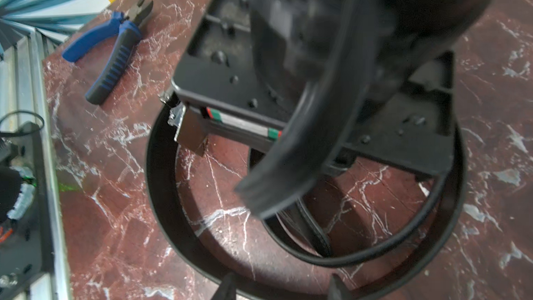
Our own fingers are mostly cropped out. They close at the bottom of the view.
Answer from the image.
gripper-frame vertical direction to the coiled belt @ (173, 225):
down
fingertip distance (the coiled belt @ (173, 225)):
13 centimeters
